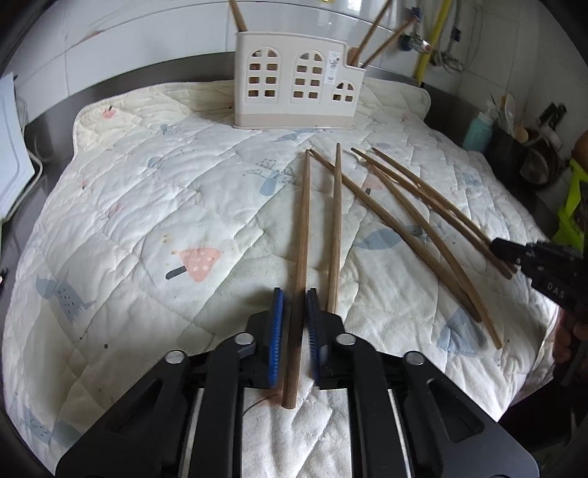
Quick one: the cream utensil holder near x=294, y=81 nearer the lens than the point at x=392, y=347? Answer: No.
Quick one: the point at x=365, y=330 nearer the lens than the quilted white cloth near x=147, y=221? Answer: Yes.
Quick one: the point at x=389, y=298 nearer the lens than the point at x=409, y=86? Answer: Yes.
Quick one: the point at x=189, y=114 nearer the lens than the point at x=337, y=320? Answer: No.
